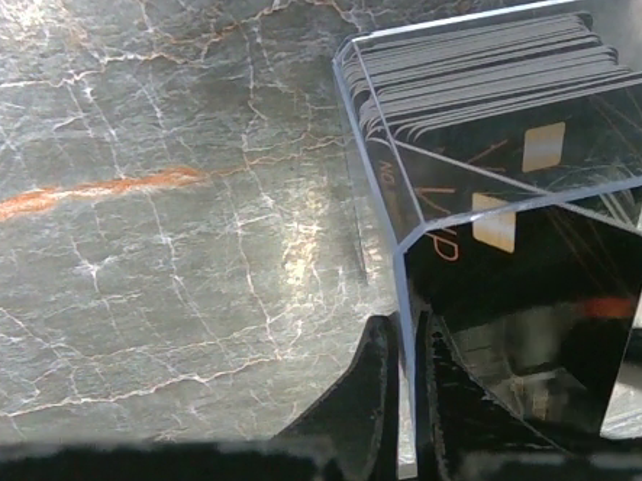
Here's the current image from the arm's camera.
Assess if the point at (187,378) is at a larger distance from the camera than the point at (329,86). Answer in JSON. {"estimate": true}
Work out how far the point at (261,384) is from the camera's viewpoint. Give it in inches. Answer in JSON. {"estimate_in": 9.0}
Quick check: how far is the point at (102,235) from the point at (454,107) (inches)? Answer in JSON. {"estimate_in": 3.8}
